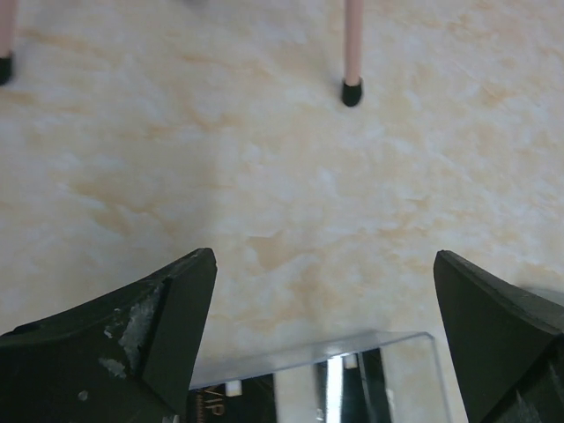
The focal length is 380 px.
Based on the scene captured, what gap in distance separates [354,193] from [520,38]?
0.336 meters

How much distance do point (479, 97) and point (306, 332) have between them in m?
0.317

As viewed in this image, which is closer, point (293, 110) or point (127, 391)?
point (127, 391)

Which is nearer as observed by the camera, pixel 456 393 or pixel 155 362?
pixel 155 362

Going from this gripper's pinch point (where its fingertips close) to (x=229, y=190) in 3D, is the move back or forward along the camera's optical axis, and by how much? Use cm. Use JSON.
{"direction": "forward", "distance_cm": 14.8}

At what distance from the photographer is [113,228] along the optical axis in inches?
10.54

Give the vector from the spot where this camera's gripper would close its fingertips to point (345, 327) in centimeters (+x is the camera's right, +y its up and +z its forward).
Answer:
(3.3, -7.0, 14.2)

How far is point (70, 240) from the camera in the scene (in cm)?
25.9

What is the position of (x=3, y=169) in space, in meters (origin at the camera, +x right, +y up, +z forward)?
(-0.177, 0.027, 0.261)

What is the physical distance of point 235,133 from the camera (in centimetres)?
31.0

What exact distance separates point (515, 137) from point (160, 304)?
0.428 metres

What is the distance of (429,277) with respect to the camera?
0.322 m

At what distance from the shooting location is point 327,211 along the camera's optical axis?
313 mm

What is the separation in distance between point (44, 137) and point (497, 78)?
0.446m

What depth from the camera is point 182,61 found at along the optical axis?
12.37 inches

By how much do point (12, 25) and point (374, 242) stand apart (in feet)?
0.939

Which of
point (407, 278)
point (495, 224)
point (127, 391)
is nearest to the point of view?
point (127, 391)

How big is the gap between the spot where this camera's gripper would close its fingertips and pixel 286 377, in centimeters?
15.7

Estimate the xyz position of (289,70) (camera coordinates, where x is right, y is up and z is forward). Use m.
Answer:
(0.008, 0.125, 0.339)

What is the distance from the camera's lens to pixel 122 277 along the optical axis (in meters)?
0.261

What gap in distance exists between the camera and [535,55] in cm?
44.7

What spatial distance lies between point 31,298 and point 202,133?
0.155 metres

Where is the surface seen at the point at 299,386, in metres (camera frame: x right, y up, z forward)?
(0.013, -0.125, 0.270)

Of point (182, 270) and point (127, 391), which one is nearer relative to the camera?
point (127, 391)

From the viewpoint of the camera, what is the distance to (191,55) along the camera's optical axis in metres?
0.318

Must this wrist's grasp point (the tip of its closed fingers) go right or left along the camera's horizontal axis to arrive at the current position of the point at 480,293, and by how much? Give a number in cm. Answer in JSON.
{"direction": "right", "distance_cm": 3.9}

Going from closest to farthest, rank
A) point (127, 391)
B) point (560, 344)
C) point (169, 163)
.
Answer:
point (560, 344) → point (127, 391) → point (169, 163)
